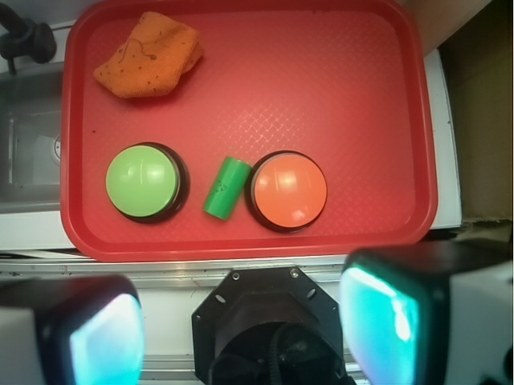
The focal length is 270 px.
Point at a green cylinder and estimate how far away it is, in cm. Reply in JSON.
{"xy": [226, 187], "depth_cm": 26.1}
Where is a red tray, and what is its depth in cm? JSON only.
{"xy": [248, 33], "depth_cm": 29.9}
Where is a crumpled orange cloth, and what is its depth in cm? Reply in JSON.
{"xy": [148, 55], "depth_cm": 25.9}
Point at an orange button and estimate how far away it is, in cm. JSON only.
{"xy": [289, 190], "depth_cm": 25.6}
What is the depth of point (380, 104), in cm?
29.8
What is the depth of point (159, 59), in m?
0.26
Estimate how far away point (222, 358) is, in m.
0.20
